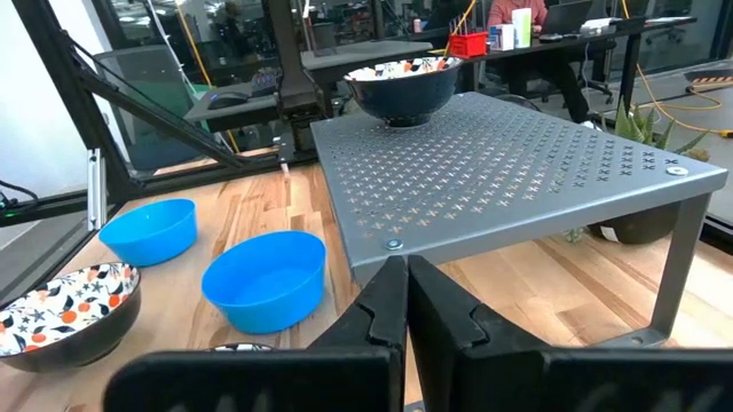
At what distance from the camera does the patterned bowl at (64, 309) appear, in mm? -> 373 millimetres
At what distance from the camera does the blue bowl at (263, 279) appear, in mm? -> 410 millimetres
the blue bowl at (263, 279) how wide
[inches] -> 4.4 inches
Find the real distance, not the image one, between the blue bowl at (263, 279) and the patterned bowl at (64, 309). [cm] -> 19.7 centimetres
